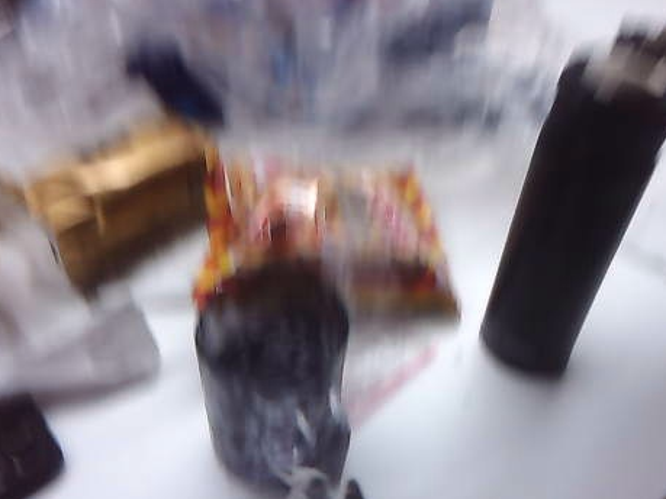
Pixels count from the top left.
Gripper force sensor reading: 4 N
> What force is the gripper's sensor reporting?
The gripper's force sensor is reporting 4 N.
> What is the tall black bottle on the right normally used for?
Holding drinks
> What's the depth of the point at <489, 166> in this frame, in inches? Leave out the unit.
23.8
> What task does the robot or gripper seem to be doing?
It seems to be reaching for or handling the dark cup-like container on the white table.
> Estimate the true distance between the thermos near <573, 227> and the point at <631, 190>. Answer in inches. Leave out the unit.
1.4
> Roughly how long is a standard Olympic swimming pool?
50 metres
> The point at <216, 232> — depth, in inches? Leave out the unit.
17.7
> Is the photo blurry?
Yes, the photo is quite blurry.
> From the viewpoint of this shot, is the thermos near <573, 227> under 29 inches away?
yes
